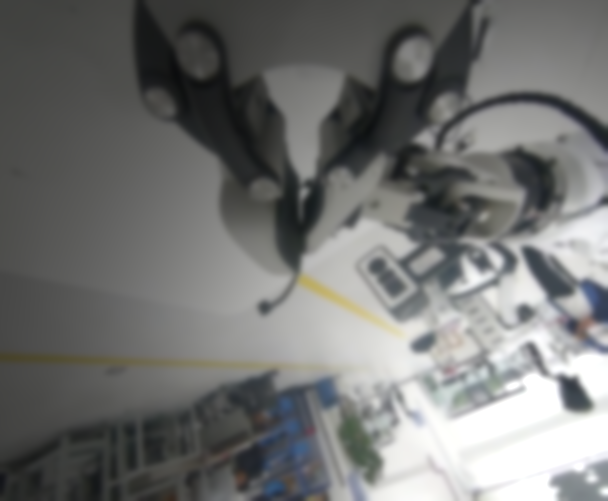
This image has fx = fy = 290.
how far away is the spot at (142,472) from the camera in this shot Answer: 2.90 m
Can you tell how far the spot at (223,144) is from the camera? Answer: 0.08 m
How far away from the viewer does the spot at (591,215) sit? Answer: 0.21 m
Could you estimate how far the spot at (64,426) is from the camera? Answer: 2.76 m
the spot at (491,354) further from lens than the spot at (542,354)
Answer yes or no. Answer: yes
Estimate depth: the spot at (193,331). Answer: 2.21 m
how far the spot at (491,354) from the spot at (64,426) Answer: 4.15 m
